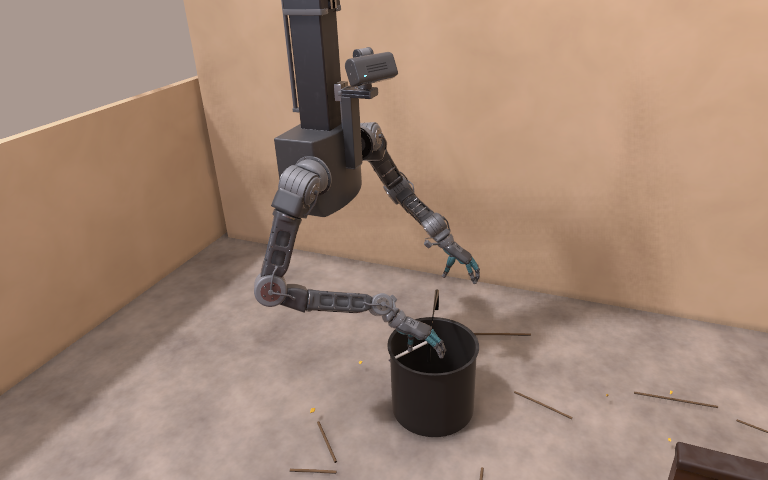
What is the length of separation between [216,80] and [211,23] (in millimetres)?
285

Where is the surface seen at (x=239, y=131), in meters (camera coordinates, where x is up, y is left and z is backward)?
(0.592, 0.788, -3.055)

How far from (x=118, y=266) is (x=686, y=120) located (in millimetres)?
2621

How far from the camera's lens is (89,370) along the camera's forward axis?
2399 mm

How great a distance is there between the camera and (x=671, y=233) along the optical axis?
2419mm

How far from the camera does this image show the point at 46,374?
238.6 centimetres

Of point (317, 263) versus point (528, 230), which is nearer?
point (528, 230)

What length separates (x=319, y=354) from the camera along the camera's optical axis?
2436mm

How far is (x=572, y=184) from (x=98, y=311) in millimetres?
2287

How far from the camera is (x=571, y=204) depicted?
2530mm

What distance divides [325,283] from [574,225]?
1.274 m

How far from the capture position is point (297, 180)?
163.5cm

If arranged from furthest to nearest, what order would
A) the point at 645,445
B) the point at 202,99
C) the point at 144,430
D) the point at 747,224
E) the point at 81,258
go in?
the point at 202,99 > the point at 81,258 > the point at 747,224 > the point at 144,430 > the point at 645,445

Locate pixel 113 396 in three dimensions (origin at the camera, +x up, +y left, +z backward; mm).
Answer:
(-630, 1088, -2253)

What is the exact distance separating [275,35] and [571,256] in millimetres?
1771

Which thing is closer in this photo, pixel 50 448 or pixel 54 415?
pixel 50 448

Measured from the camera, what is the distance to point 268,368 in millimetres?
2368

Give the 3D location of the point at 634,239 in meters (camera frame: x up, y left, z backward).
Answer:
(0.002, -1.115, -2.492)

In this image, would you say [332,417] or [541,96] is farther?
[541,96]

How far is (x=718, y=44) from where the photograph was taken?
6.718 ft

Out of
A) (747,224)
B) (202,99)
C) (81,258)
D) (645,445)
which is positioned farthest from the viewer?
(202,99)

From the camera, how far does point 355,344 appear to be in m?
2.488

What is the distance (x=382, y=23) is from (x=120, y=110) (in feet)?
4.215
